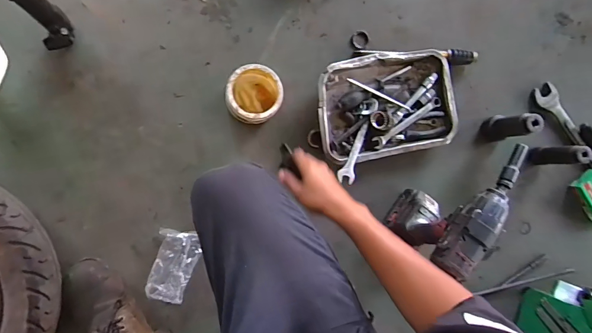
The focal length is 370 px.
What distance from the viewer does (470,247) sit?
573mm

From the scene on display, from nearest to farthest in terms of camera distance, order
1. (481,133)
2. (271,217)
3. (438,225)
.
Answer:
1. (271,217)
2. (438,225)
3. (481,133)

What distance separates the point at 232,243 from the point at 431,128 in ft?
1.82

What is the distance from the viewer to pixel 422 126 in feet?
2.74

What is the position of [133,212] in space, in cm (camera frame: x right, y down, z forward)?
(-32.0, 9.0, 72.4)

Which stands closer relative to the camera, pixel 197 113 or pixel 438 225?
pixel 438 225

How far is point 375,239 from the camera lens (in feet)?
1.69

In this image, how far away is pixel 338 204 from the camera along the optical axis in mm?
544

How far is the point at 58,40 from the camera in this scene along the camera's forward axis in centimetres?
64.4

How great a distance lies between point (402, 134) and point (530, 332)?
535 mm

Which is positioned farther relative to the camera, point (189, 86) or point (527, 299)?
point (527, 299)

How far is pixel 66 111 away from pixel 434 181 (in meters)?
0.78

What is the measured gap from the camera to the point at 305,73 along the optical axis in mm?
768

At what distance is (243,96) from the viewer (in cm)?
75.9

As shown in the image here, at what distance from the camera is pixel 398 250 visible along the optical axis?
50.4cm

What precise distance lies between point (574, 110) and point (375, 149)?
0.69 metres

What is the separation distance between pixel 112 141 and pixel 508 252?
0.92 meters

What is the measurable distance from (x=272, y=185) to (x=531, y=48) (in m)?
0.76

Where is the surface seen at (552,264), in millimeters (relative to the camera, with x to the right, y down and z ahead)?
(643, 246, 925)

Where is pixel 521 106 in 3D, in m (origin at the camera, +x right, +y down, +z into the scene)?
(0.539, -0.142, 0.881)

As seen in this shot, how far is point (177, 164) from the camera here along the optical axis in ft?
2.40

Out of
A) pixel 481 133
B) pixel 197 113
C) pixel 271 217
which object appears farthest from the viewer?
pixel 481 133

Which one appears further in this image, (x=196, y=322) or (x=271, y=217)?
(x=196, y=322)
